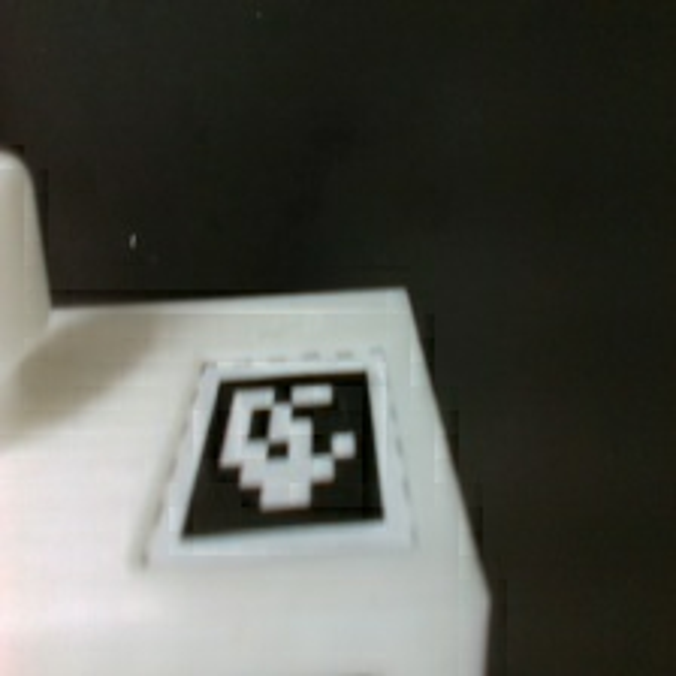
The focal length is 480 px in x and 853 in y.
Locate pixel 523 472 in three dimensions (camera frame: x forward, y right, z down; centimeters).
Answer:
(14.6, 5.5, 2.4)

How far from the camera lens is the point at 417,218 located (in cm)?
12.6

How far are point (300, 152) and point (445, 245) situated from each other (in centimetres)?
4.1

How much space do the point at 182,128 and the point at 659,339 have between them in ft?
0.446

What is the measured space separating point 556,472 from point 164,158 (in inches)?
4.86

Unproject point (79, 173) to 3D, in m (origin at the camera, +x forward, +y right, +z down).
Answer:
(0.119, -0.065, -0.022)

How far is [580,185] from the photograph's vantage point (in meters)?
0.127

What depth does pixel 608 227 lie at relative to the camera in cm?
13.0

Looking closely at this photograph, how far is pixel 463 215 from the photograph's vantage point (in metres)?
0.127

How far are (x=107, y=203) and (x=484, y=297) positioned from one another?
0.329 ft

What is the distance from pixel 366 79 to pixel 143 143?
0.056m

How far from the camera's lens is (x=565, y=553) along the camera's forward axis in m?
0.154

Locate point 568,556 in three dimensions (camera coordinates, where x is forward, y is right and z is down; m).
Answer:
(0.155, 0.073, 0.041)

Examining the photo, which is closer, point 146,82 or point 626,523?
point 146,82

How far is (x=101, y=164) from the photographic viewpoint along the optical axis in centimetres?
11.9

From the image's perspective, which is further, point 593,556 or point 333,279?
point 593,556

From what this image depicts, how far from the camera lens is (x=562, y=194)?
5.00 inches

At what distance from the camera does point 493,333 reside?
135 millimetres

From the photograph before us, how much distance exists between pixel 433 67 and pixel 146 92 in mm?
70

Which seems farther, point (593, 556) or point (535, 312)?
point (593, 556)

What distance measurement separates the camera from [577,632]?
16.2 cm
